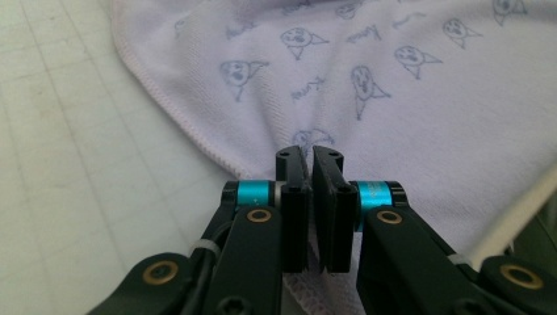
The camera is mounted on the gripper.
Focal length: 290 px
1. What is the distance between the cloth near (367, 79) and the spot at (256, 72), measured point to point, in centimetres? Number only.
6.2
2. What is the distance between the spot at (79, 189) and the spot at (354, 20), measured point to point, in centimetres? Number only.
18.1
3. What is the distance between the spot at (100, 89) and the spot at (451, 104), measured point to point, in centimetres? Number only.
18.4
4. What is the distance between the spot at (325, 45) and the spot at (369, 257), measured point to point, in centimetres? Number only.
13.9
5. quick check: the spot at (79, 189) or the spot at (325, 45) closer to cam?
spot at (79, 189)
6. How far away does the cloth near (367, 79) sit from the point where this was shot, in centimetres? Number only.
15.8
7. In this picture, how far from the camera is the spot at (256, 72), in centimetres? Number only.
14.4
8. Which one's further back, the spot at (100, 89) or the spot at (451, 104)?
spot at (451, 104)
